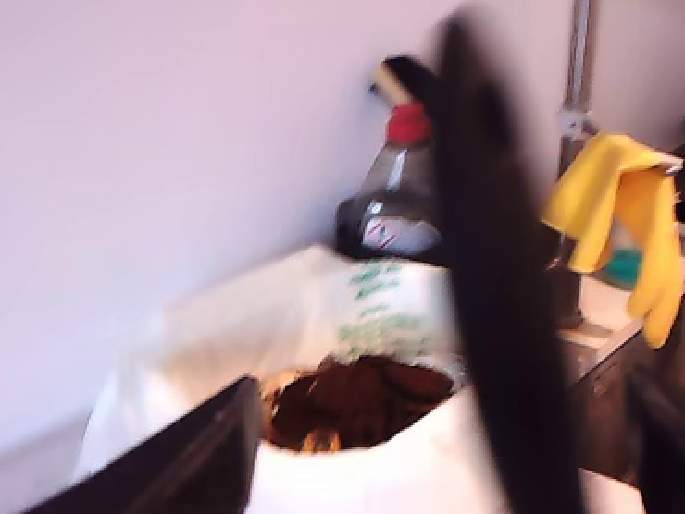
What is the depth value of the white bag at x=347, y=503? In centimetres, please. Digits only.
38.6
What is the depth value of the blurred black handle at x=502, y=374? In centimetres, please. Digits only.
13.7
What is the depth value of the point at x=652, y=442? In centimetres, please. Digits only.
11.5
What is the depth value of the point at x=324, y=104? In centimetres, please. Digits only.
66.0
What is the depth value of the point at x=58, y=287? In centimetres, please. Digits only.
53.1
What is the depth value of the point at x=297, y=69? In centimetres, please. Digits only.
63.0
